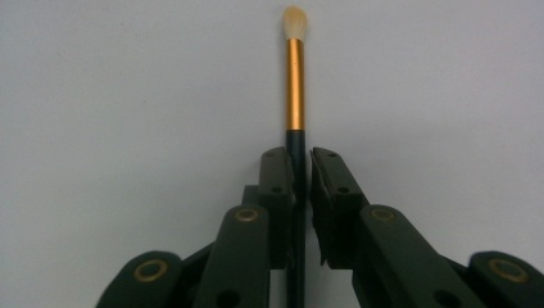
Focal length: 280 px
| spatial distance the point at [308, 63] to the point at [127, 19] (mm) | 74 |
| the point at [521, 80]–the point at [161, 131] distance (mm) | 153 |
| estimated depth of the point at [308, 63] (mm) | 113 |
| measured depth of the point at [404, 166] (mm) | 114 |
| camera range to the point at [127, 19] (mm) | 109 |
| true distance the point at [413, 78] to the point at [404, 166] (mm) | 37 |
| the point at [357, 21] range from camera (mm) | 115 |
